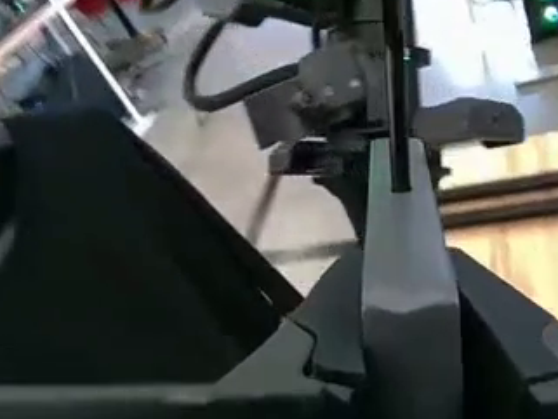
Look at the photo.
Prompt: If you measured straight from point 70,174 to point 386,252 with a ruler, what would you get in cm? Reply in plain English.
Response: Roughly 42.5 cm.

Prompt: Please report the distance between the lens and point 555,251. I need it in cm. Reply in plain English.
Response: Estimated at 71.9 cm.

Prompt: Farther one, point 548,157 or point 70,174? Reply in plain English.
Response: Point 548,157 lies farther out.

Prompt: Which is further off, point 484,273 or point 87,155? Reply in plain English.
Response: Point 87,155 lies farther out.

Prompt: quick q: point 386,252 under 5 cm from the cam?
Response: no

